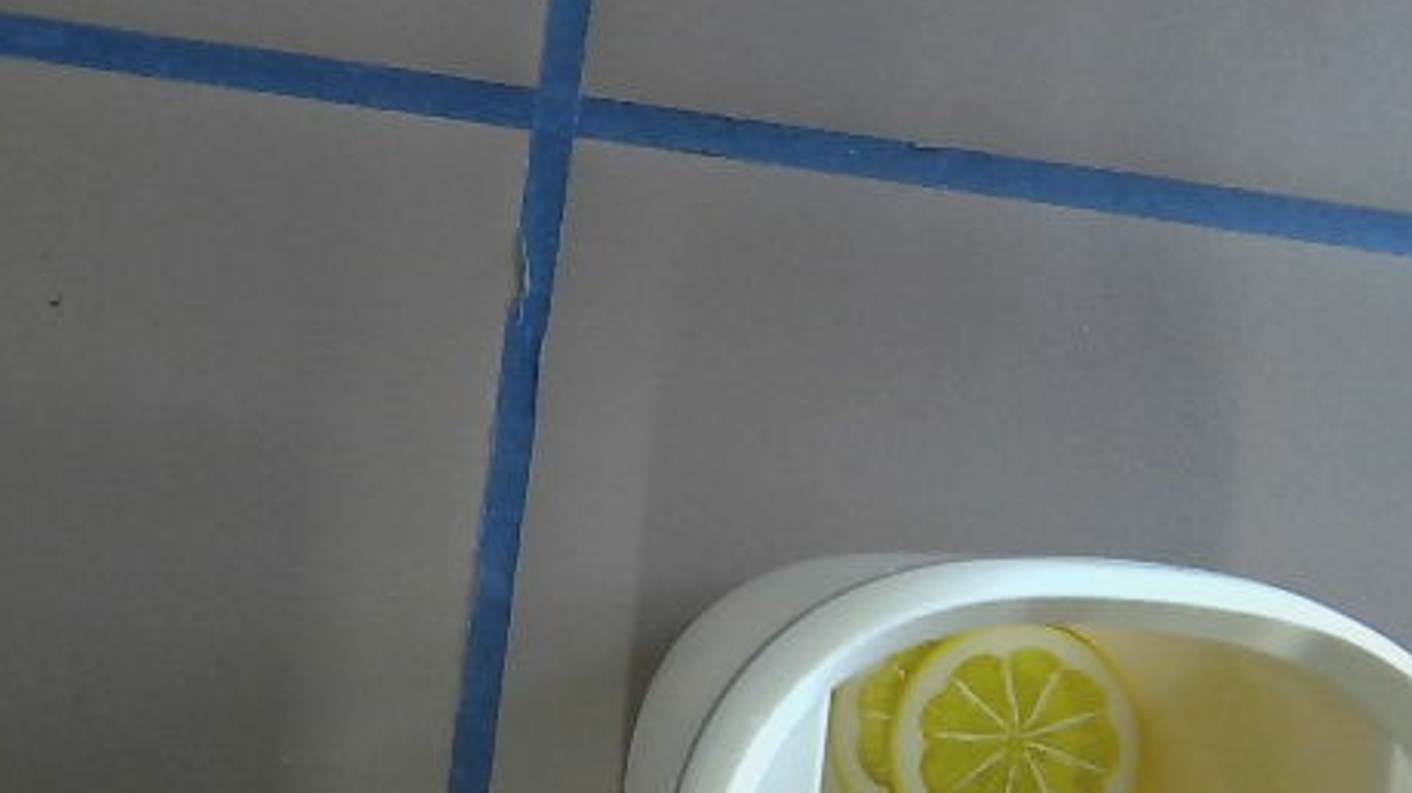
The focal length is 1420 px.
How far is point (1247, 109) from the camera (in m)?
0.346
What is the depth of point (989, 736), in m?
0.331
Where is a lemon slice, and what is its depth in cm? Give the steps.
Location: (1016, 723)
Endpoints: (893, 749), (1136, 749)
Apparent size = 1136 - 893 = 243 px
Actual size ~ 5.7 cm
Depth = focal length * actual size / apparent size = 1420 * 5.7 / 243 = 33.3 cm
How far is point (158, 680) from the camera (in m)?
0.337
